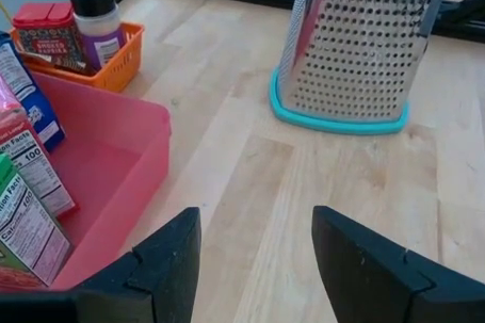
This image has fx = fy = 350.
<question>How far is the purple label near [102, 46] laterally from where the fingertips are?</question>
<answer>It's 14.2 centimetres left.</answer>
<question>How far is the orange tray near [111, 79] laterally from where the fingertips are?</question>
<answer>It's 13.4 centimetres left.</answer>
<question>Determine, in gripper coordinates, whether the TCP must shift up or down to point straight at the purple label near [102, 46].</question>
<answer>Shift up.</answer>
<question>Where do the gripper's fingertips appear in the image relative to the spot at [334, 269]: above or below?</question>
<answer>In the image, the gripper's fingertips are above the spot at [334, 269].</answer>
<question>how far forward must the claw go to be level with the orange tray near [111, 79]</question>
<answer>Roughly 29.1 centimetres ahead of the tips.</answer>
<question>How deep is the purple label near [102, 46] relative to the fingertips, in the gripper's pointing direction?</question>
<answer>29.8 centimetres in the pointing direction.</answer>
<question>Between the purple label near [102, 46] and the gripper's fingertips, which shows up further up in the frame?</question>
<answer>The purple label near [102, 46] is further up in the frame.</answer>
